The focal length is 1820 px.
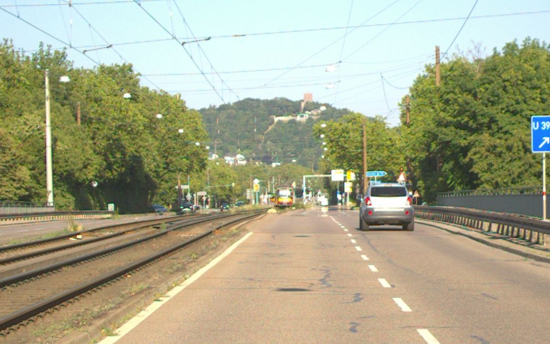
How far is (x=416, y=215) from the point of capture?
6265 centimetres

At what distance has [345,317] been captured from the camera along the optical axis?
72.1 feet

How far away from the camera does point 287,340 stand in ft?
61.0

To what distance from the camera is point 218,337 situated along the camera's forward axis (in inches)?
744

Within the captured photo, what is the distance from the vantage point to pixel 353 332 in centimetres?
1974

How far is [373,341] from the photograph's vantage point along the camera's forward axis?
18530 mm

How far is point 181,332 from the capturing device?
19.6 metres

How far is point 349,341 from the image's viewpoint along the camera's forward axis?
728 inches

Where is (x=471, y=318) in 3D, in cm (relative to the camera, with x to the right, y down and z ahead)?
(232, 172, 2145)

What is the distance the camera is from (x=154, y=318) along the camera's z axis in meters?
21.3
